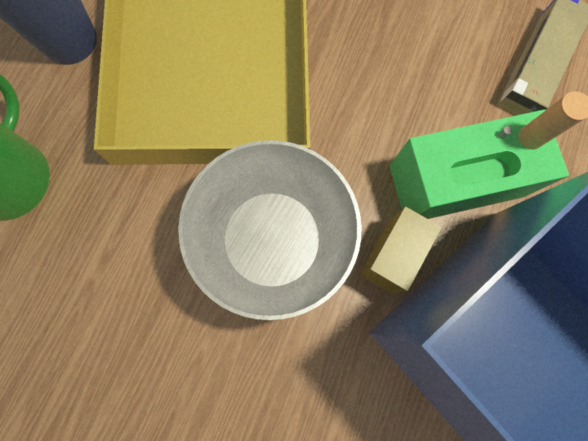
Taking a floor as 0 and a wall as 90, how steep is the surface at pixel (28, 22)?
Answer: roughly 84 deg
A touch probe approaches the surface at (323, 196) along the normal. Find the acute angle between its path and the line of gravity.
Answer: roughly 58 deg
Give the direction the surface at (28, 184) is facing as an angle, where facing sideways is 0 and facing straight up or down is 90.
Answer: roughly 0 deg
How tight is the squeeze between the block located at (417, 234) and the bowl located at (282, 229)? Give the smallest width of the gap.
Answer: roughly 15 mm
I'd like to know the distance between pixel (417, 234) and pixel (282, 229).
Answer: roughly 116 mm
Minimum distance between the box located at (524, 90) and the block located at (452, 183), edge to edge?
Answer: roughly 29 mm
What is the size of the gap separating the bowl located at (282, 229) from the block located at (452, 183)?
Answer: roughly 53 mm
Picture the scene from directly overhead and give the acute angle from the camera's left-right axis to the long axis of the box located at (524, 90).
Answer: roughly 61 deg
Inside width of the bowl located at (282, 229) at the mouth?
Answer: roughly 131 mm
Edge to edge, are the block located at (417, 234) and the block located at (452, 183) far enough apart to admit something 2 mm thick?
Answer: yes
